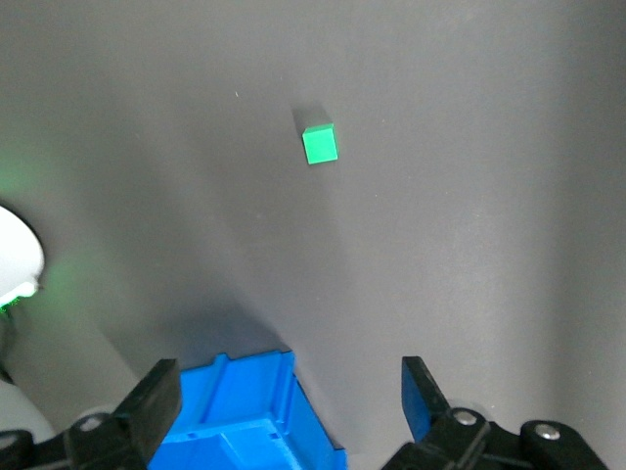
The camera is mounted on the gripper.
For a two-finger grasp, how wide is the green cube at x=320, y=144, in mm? 38 mm
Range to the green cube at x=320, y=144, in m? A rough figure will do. 0.45 m
